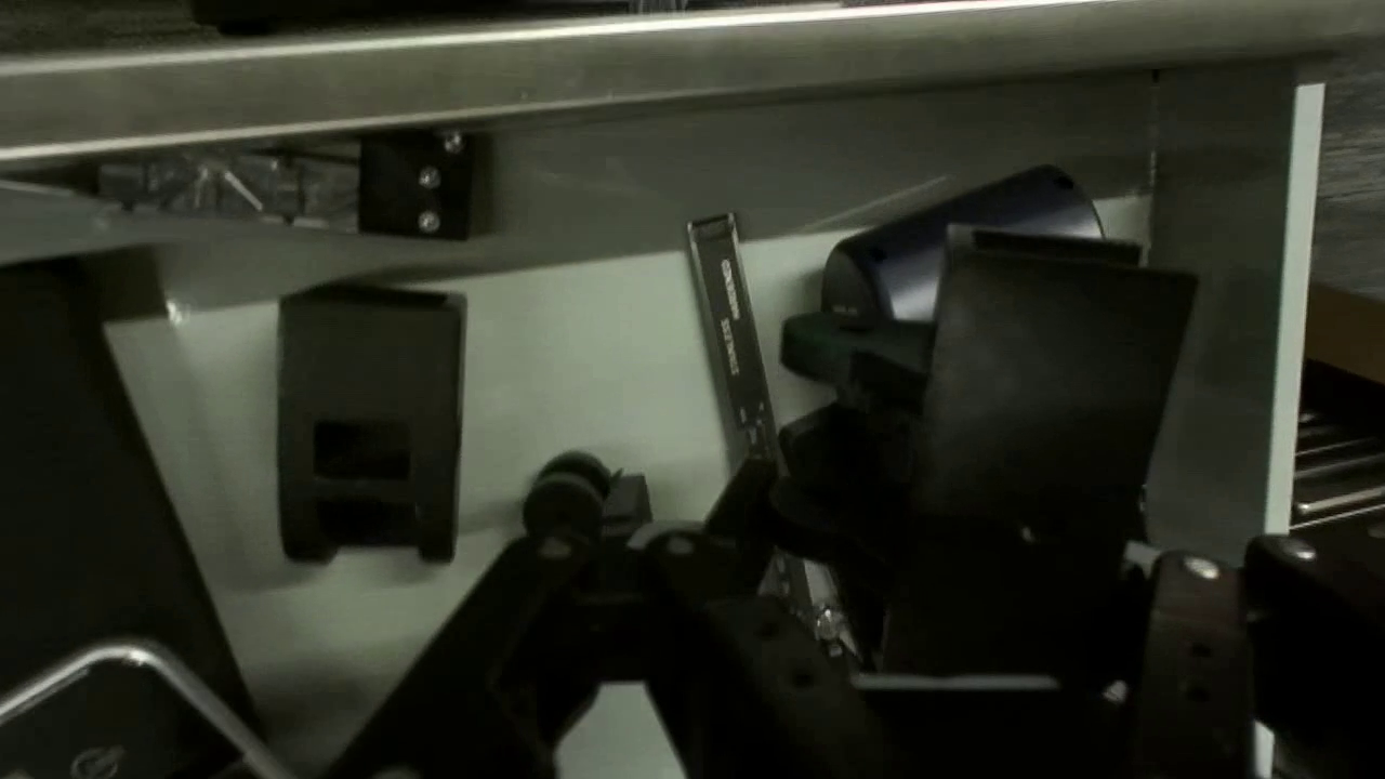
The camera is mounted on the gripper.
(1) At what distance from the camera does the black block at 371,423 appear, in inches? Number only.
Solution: 8.3
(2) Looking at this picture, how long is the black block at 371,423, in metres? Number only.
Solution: 0.073
